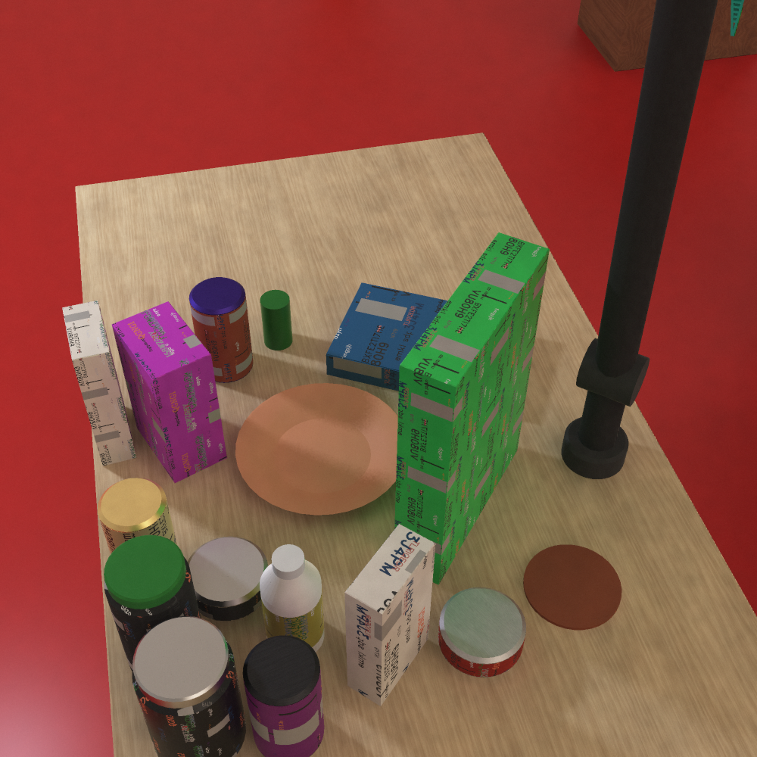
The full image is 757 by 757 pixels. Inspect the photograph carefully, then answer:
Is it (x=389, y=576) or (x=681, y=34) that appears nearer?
(x=681, y=34)

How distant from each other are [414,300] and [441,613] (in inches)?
18.07

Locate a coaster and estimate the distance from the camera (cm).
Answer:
(572, 587), 107.6 cm

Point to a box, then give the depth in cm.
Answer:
(388, 613), 88.2 cm

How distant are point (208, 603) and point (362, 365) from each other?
367 mm

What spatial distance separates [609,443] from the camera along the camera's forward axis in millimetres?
1156

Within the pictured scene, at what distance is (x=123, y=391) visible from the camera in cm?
127.1

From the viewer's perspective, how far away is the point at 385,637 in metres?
0.905

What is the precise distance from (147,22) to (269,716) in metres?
2.934

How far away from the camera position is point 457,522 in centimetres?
105.6

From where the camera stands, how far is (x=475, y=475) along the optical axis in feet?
3.449

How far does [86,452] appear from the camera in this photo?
2.092 metres

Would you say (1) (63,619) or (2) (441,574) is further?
(1) (63,619)

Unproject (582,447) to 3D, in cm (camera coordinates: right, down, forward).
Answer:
(23.0, 7.7, 116.8)

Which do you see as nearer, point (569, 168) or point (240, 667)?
point (240, 667)

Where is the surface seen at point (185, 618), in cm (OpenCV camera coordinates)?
(-16.6, 20.6, 88.8)

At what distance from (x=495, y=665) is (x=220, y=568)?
29.1 centimetres

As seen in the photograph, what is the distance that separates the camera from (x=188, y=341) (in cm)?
108.9

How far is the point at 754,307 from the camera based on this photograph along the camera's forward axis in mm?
2409
